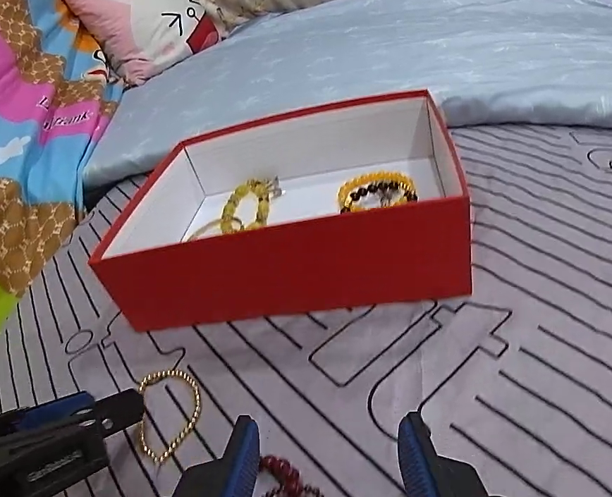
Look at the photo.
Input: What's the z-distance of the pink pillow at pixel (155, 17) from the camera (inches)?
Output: About 36.0 inches.
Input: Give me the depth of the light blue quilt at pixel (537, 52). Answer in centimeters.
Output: Roughly 50.1 centimeters.
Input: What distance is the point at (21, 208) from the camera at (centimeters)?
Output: Roughly 50.6 centimeters from the viewpoint.
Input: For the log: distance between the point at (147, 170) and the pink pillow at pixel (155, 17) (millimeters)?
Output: Straight line: 637 millimeters.
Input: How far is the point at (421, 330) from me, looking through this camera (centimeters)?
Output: 22.9 centimeters, roughly.
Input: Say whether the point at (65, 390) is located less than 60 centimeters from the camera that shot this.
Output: Yes.
